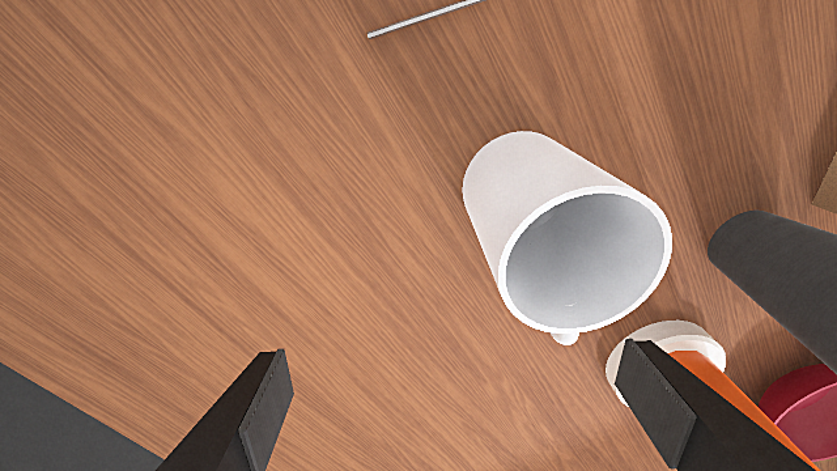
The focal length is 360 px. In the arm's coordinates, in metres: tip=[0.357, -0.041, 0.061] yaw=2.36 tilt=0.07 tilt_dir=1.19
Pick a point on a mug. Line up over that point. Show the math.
Mug: pixel (570, 242)
Spot straight below the gripper: (425, 192)
Error right in the image ≈ 0.085 m
Error up in the image ≈ -0.020 m
Image right, in the arm's axes = (cos(yaw), sin(yaw)) = (cos(2.36), sin(2.36)) = (-0.710, 0.704)
Image up, in the arm's axes = (-sin(yaw), cos(yaw)) = (-0.704, -0.710)
Move = error right * image right + error up * image up = 0.085 * (-0.710, 0.704) + (-0.020) * (-0.704, -0.710) = (-0.046, 0.074) m
Target = tip + move = (0.357, -0.041) + (-0.046, 0.074) = (0.311, 0.033) m
Distance to move = sqrt((-0.046)^2 + 0.074^2) = 0.087 m
Lined up already (within 0.02 m)? 0.087 >= 0.02, so no
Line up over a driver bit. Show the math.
Driver bit: pixel (421, 17)
Spot straight below the gripper: (425, 192)
Error right in the image ≈ 0.000 m
Error up in the image ≈ 0.098 m
Image right, in the arm's axes = (cos(yaw), sin(yaw)) = (cos(2.36), sin(2.36)) = (-0.710, 0.704)
Image up, in the arm's axes = (-sin(yaw), cos(yaw)) = (-0.704, -0.710)
Move = error right * image right + error up * image up = 0.000 * (-0.710, 0.704) + 0.098 * (-0.704, -0.710) = (-0.069, -0.070) m
Target = tip + move = (0.357, -0.041) + (-0.069, -0.070) = (0.288, -0.111) m
Distance to move = sqrt((-0.069)^2 + (-0.070)^2) = 0.098 m
Lined up already (within 0.02 m)? 0.098 >= 0.02, so no
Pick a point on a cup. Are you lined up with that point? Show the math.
Cup: pixel (784, 274)
Spot straight below the gripper: (425, 192)
Error right in the image ≈ 0.203 m
Error up in the image ≈ -0.035 m
Image right, in the arm's axes = (cos(yaw), sin(yaw)) = (cos(2.36), sin(2.36)) = (-0.710, 0.704)
Image up, in the arm's axes = (-sin(yaw), cos(yaw)) = (-0.704, -0.710)
Move = error right * image right + error up * image up = 0.203 * (-0.710, 0.704) + (-0.035) * (-0.704, -0.710) = (-0.119, 0.168) m
Target = tip + move = (0.357, -0.041) + (-0.119, 0.168) = (0.238, 0.127) m
Distance to move = sqrt((-0.119)^2 + 0.168^2) = 0.206 m
Lined up (within 0.02 m)? 0.206 >= 0.02, so no
